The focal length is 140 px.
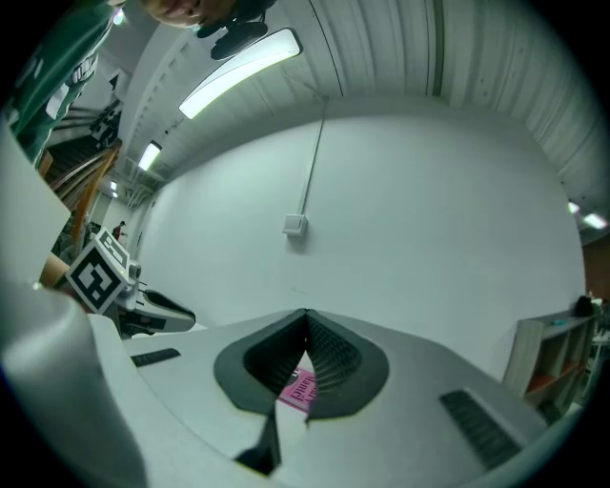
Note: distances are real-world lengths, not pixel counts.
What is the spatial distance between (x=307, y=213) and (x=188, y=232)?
42.55 inches

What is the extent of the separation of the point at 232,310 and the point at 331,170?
848 millimetres

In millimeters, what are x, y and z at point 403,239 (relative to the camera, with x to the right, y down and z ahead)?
(347, -4, 454)

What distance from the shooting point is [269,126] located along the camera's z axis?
3.502 feet

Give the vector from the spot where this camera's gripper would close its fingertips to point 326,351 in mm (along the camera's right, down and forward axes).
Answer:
(20, 19, -28)

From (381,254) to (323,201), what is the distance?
0.33 metres

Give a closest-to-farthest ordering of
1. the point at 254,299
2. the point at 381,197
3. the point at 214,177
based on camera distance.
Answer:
the point at 381,197, the point at 254,299, the point at 214,177

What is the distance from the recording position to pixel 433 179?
464 millimetres

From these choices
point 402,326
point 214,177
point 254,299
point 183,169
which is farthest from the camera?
point 183,169

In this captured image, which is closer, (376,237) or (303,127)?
(376,237)

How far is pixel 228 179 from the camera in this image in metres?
1.00

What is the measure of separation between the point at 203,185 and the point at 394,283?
1641 millimetres

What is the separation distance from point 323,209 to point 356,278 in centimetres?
31.7

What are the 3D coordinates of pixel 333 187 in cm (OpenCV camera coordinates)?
(12.2, -24.5, 62.4)

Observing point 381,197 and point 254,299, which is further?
point 254,299

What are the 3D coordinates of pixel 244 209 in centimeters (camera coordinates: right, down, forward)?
(-36.7, -18.8, 79.8)

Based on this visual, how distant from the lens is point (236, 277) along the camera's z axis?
2.188 feet

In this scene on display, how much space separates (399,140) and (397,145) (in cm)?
4.5

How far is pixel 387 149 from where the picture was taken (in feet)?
1.92

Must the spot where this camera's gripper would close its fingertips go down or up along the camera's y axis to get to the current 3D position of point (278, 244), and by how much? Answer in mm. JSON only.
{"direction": "up", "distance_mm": 37}

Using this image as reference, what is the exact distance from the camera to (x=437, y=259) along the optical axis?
0.39m

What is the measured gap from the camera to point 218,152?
130.3 centimetres

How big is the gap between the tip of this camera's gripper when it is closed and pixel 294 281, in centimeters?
46.2

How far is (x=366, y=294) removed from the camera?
448mm

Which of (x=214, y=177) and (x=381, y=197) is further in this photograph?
(x=214, y=177)

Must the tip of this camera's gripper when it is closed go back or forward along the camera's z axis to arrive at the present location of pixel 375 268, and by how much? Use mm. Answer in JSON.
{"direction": "forward", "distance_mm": 357}

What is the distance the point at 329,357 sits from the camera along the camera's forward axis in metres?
0.07
